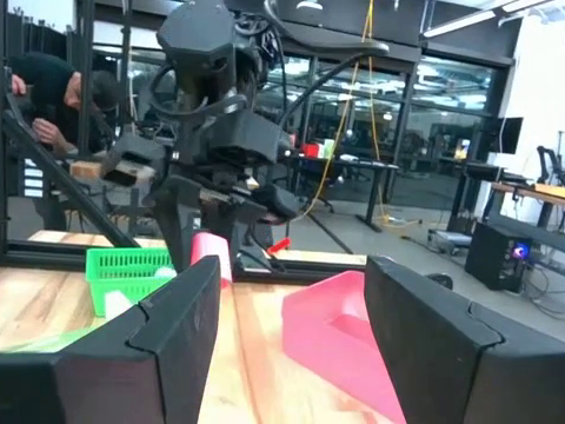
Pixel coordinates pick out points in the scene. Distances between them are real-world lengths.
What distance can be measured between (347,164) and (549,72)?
8.576ft

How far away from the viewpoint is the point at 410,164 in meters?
4.997

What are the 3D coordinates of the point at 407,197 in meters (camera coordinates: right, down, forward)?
(1.620, -0.194, 5.042)

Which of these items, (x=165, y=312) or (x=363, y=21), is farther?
(x=363, y=21)

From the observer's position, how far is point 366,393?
1.314 feet

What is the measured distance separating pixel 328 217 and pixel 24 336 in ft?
14.107

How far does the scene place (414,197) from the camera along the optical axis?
504.5cm

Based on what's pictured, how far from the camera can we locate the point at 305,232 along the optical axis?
150.37 inches

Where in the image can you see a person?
[54, 100]

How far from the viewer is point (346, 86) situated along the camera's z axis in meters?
4.661

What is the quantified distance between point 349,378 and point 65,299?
1.256 ft

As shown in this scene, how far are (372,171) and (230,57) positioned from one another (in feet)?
15.236

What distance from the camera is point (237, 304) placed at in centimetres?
57.6

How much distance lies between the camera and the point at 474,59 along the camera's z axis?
16.069 feet

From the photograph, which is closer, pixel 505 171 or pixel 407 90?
pixel 505 171

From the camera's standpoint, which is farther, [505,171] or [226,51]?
[505,171]

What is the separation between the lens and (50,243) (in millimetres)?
636

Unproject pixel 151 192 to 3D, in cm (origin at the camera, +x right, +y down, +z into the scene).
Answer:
(-11.1, -1.6, 31.8)
